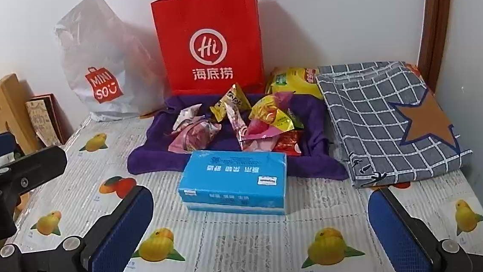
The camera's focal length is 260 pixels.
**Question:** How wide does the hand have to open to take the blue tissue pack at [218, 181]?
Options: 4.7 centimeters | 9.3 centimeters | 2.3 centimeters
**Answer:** 9.3 centimeters

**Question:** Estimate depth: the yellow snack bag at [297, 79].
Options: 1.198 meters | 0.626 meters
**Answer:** 0.626 meters

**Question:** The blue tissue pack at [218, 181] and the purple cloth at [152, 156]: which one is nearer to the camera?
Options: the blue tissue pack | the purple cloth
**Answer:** the blue tissue pack

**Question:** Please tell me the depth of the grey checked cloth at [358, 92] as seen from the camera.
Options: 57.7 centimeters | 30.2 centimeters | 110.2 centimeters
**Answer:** 57.7 centimeters

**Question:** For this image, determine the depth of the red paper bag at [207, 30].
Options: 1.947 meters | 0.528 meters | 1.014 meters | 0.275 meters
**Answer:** 0.528 meters

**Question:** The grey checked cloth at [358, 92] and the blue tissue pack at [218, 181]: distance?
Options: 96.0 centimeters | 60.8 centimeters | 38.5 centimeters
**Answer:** 38.5 centimeters

